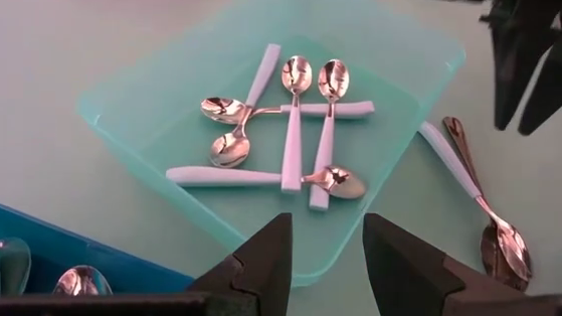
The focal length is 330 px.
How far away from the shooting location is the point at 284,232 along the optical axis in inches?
3.46

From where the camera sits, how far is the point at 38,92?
0.29 m

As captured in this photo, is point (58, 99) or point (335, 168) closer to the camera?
point (335, 168)

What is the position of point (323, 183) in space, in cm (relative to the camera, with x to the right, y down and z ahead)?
(3.3, 2.0, 24.9)

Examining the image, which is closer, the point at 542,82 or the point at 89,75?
the point at 542,82

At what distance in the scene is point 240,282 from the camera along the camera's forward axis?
0.203ft

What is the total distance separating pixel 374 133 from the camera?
0.29 m

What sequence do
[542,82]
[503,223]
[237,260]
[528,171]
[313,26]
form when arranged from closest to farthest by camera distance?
[237,260] → [542,82] → [503,223] → [528,171] → [313,26]

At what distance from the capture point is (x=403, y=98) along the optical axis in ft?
1.06

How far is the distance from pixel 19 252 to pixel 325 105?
240 millimetres

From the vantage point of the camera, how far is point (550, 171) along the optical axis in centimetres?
28.7

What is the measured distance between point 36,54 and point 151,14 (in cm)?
11.6

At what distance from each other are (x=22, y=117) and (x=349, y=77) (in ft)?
0.95

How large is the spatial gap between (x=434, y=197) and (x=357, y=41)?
183mm

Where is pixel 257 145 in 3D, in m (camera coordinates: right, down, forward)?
(-0.019, -0.010, 0.277)

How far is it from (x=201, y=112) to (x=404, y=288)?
0.822ft

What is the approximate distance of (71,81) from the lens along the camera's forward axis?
0.30 m

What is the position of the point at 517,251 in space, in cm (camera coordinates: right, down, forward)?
(17.8, 7.0, 23.0)

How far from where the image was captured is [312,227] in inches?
9.43

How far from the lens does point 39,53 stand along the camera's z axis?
318 mm

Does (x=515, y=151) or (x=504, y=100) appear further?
(x=515, y=151)

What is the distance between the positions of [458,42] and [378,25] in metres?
0.12

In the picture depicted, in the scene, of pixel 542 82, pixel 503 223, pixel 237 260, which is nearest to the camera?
pixel 237 260
